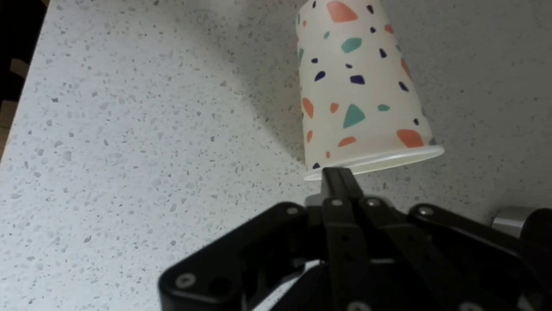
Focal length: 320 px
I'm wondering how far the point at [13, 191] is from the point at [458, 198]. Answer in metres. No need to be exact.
Around 0.33 m, point to point.
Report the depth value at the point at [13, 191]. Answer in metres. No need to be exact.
Roughly 0.19 m.
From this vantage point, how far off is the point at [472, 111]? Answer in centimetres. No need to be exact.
29 cm from the camera.
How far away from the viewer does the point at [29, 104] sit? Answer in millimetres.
Roughly 194 mm.
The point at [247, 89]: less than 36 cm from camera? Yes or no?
yes
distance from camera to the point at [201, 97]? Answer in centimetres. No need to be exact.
Roughly 22 cm.
